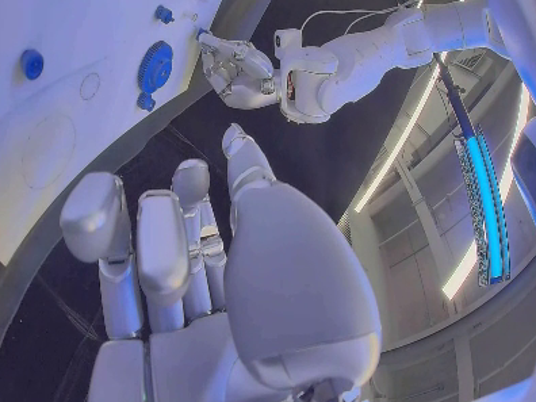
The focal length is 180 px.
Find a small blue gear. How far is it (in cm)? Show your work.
Location: (154, 71)
Opposite edges: (138, 103), (167, 44)
Apparent span = √((167 − 138)² + (103 − 44)²) = 66 px
Physical span ≈ 7.5 cm
Depth = focal length × physical span / apparent span = 180 × 7.5 / 66 = 20.5 cm
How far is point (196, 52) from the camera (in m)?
0.306
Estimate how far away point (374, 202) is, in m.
2.568
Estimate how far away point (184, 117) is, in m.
0.841
